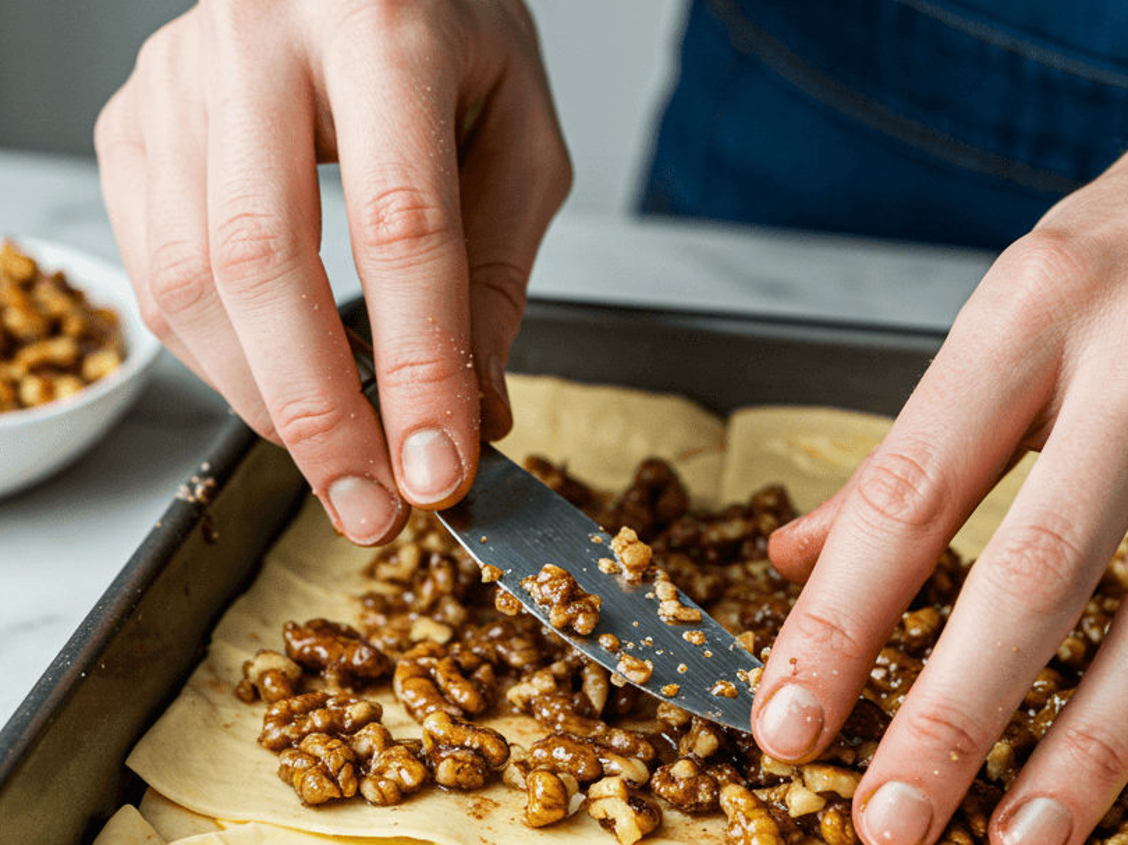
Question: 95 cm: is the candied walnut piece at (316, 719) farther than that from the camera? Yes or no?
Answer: no

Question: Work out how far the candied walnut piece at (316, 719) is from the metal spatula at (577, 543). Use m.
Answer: 0.063 m

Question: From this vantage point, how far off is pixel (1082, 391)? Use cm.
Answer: 40.6 cm

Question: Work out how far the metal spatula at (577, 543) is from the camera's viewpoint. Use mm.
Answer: 475 mm

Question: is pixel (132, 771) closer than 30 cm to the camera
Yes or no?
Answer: no

